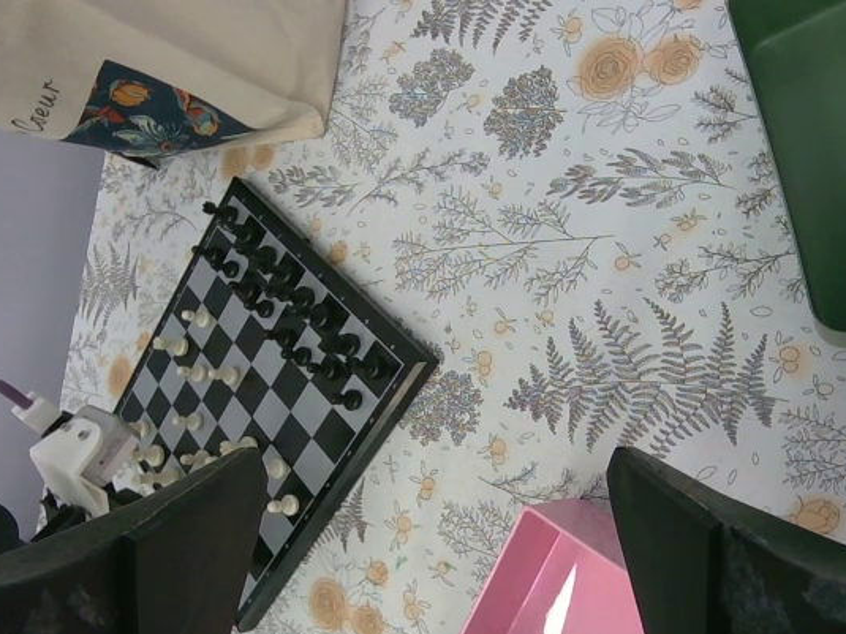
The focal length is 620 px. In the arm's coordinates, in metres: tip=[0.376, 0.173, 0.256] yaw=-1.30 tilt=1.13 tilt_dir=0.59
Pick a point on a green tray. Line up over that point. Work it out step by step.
Green tray: at (842, 70)
Going straight down, the gripper lands at: (673, 477)
Gap right in the image ≈ 0.099 m
Gap up in the image ≈ 0.205 m
Image right, in the arm's axes = (cos(yaw), sin(yaw)) = (cos(-1.30), sin(-1.30)) = (0.267, -0.964)
Image up, in the arm's axes = (-sin(yaw), cos(yaw)) = (0.964, 0.267)
Move = gap right · image right + gap up · image up = 0.099 · (0.267, -0.964) + 0.205 · (0.964, 0.267) = (0.224, -0.041) m
New position = tip + move = (0.376, 0.173) + (0.224, -0.041) = (0.600, 0.132) m
Length of the move = √(0.224² + (-0.041)²) = 0.228 m
Already lined up (within 0.02 m)? 0.228 ≥ 0.02, so no
